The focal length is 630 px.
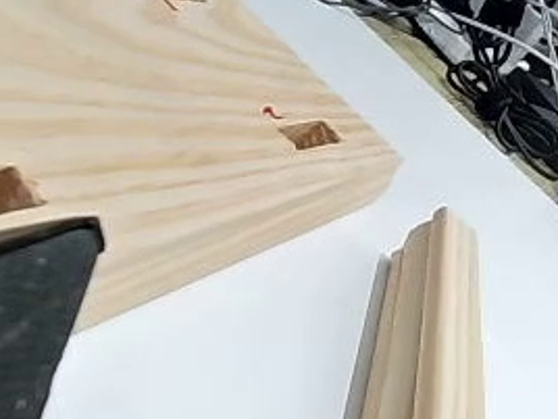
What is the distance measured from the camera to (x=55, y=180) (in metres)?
0.145

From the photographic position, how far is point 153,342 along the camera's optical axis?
0.159 meters

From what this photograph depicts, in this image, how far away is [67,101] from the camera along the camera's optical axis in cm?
16.8

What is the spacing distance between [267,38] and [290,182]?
0.102m

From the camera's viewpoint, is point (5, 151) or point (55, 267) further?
point (5, 151)

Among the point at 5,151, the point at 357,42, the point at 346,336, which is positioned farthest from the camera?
the point at 357,42

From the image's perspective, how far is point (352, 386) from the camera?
182 mm

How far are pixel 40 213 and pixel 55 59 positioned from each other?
0.060 meters

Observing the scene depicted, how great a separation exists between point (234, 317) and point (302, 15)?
0.883ft

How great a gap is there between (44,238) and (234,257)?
0.109 m

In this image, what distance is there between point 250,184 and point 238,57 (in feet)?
0.257

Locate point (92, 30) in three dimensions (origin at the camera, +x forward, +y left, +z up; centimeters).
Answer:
(20.2, 5.5, 5.4)

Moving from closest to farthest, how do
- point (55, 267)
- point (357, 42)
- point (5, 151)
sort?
1. point (55, 267)
2. point (5, 151)
3. point (357, 42)

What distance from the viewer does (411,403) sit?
6.29 inches

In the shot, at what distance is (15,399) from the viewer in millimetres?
80

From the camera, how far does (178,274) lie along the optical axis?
0.169 meters

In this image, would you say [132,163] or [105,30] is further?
[105,30]

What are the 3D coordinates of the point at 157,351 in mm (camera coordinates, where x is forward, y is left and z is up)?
(158, 28, -33)

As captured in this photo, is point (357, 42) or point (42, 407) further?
point (357, 42)

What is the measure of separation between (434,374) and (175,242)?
0.076m

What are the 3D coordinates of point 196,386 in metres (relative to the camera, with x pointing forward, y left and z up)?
(0.155, 0.018, -0.041)

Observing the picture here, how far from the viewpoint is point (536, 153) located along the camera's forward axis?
51.9 cm

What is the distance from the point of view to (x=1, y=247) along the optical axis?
0.077m
